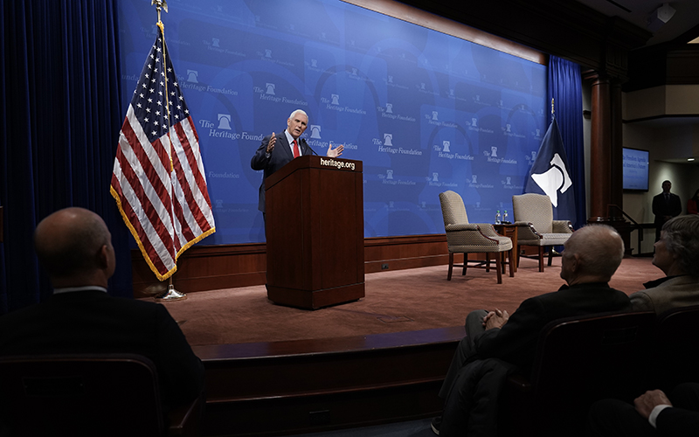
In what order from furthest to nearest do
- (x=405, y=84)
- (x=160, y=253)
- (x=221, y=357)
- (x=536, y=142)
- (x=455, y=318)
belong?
(x=536, y=142), (x=405, y=84), (x=160, y=253), (x=455, y=318), (x=221, y=357)

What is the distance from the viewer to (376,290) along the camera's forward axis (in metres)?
4.06

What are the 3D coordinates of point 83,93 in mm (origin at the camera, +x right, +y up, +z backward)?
(-2240, 1056, -3529)

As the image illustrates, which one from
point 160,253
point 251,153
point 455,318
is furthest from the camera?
point 251,153

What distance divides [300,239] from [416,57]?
3924mm

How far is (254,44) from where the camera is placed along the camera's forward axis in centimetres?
457

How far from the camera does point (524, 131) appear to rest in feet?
23.7

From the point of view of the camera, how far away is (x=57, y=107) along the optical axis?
11.3 feet

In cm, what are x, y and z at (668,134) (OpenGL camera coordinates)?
(745, 197, -978)

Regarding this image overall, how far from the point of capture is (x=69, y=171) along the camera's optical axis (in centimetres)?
345

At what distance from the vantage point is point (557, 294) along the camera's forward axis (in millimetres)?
1374

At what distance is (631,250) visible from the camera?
793cm

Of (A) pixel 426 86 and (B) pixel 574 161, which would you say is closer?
(A) pixel 426 86

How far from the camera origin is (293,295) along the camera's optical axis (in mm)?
3230

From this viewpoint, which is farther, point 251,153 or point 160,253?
point 251,153

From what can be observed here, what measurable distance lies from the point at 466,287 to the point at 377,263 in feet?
5.00

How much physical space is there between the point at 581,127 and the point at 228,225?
6758mm

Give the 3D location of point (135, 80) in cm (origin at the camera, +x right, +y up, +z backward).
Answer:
(-201, 130, -395)

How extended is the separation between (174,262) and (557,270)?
15.8 feet

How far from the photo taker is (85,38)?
358 centimetres

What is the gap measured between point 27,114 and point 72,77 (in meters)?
0.49

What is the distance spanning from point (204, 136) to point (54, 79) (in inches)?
51.3

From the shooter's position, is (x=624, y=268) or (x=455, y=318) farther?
(x=624, y=268)
